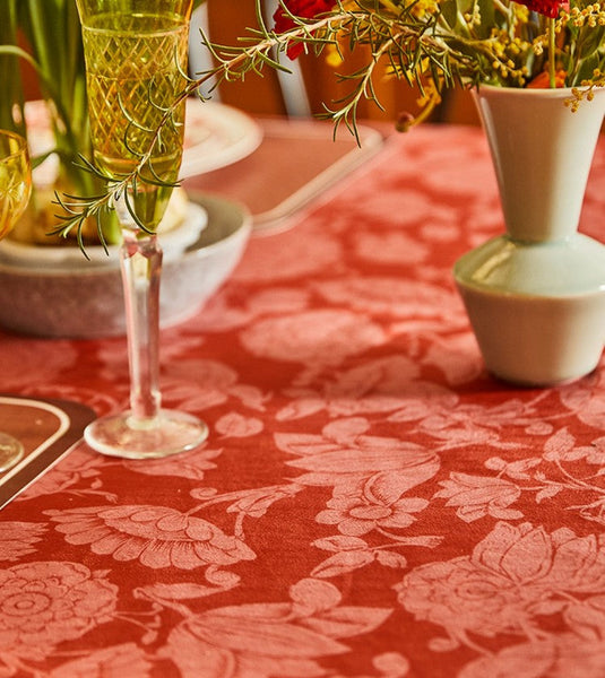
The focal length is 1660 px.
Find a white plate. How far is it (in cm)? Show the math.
Position in the image: (201, 137)
Opposite edges: (29, 141), (260, 135)
Apparent span = √((260 − 29)² + (141 − 135)²) = 231 px
Real span ≈ 17.5 cm
Distance = focal length × real span / apparent span = 1660 × 17.5 / 231 = 125.8 cm
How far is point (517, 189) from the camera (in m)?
0.915
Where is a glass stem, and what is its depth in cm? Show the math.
Position in the image: (141, 321)
Opposite edges: (139, 233), (144, 425)
Apparent span = √((144 − 139)² + (425 − 233)²) = 192 px
Real span ≈ 10.2 cm
Distance = focal length × real span / apparent span = 1660 × 10.2 / 192 = 88.2 cm
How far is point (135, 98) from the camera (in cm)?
81.6
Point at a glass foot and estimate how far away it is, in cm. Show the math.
Position in the image: (146, 435)
Opposite edges: (84, 437), (207, 432)
Apparent span = √((207 − 84)² + (437 − 432)²) = 123 px
Real span ≈ 6.6 cm
Distance = focal length × real span / apparent span = 1660 × 6.6 / 123 = 89.1 cm
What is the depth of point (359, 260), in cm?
116.1
